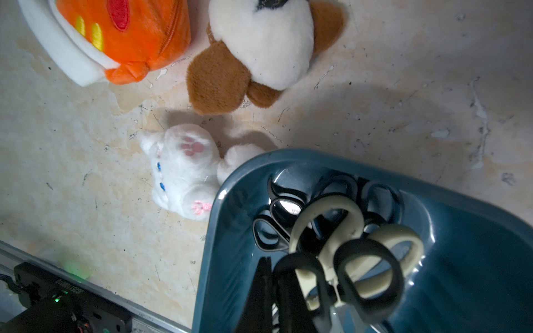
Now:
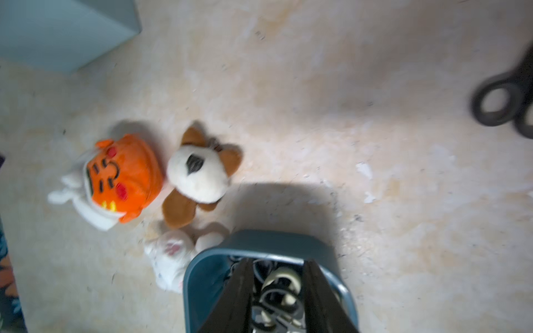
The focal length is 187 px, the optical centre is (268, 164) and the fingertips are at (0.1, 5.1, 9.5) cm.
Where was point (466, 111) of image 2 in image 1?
out of view
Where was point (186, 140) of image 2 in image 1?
out of view
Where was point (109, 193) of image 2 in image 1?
[93, 3]
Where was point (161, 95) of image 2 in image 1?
out of view
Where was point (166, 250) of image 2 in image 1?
[182, 146]
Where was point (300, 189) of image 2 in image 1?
[427, 109]
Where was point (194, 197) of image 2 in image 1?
[252, 64]
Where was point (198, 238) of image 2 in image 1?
[230, 147]
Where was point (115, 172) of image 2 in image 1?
out of view
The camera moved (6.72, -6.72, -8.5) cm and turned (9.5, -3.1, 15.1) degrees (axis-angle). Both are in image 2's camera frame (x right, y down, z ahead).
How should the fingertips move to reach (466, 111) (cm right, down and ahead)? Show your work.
Match in image 1: out of view, so can't triangulate
Depth ≈ 16.9 cm
Right of the camera ≈ 17.9 cm
Down from the camera ≈ -4.5 cm
From the fingertips = (right, down, depth) − fingertips = (17.9, -4.5, 16.9) − (0.1, 5.1, 9.5) = (17.8, -9.6, 7.4) cm
Is that point where the fingertips would close? no
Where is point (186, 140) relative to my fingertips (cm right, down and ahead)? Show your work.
Match in image 1: out of view, so can't triangulate
Depth ≈ 21.7 cm
Right of the camera ≈ -9.5 cm
Down from the camera ≈ -2.6 cm
From the fingertips = (right, down, depth) − fingertips = (-9.5, -2.6, 21.7) − (0.1, 5.1, 9.5) = (-9.6, -7.7, 12.2) cm
Is that point where the fingertips would close? no
